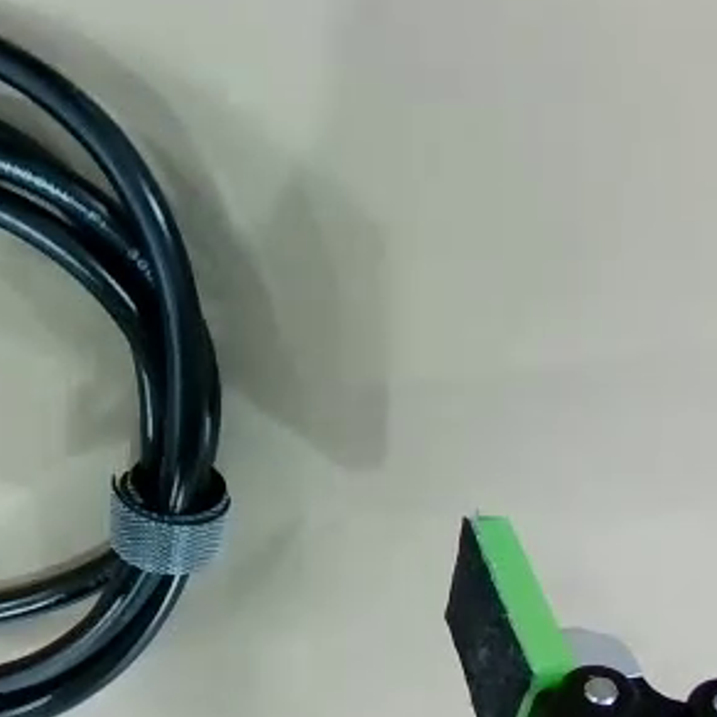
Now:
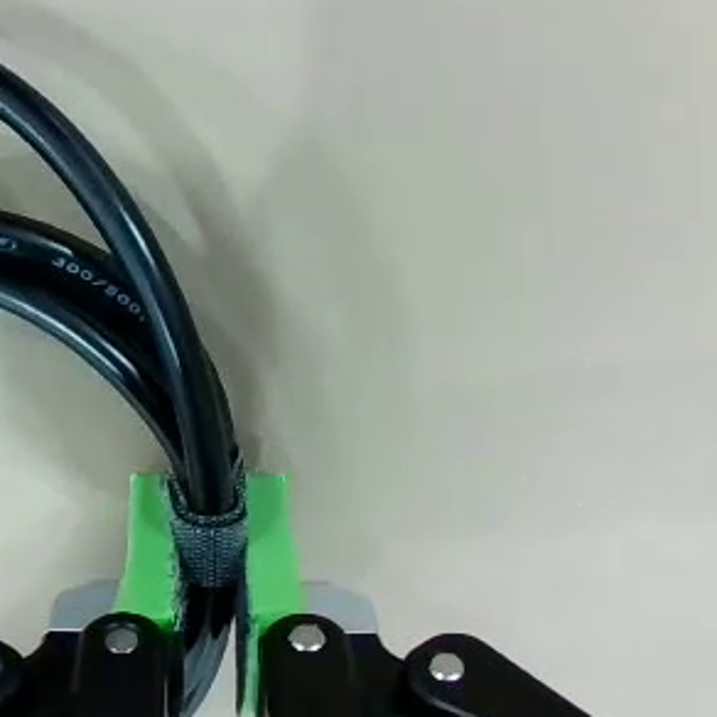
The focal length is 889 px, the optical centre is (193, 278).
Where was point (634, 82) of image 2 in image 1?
[644, 117]
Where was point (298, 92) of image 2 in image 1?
[336, 118]
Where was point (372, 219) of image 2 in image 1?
[400, 238]
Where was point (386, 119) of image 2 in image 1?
[416, 145]
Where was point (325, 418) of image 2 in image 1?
[351, 422]
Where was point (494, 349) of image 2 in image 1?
[510, 363]
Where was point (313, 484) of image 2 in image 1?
[337, 485]
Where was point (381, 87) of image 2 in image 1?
[413, 116]
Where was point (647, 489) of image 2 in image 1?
[650, 501]
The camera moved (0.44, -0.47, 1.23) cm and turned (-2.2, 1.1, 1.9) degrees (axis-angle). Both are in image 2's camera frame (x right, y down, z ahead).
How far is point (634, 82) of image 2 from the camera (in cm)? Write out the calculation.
Match in image 1: (644, 117)
Lens distortion: too large to triangulate
Depth ≈ 13.5 cm
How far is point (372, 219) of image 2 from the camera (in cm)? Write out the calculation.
Match in image 1: (400, 238)
Lens distortion: small
Without the rotation = (400, 238) rotated by (2.2, -1.1, -1.9) degrees = (381, 197)
Shift in y = 197 - 219 = -22 px
Pixels from centre = 197 - 278 = -81 px
Depth = (focal length * move down - pixels from centre * move ahead) / shift = (889 * (-0.47) - (-81) * 1.23) / (-22) = (-417.83 - (-99.63)) / (-22) = -318.2 / (-22) = 14.5 cm
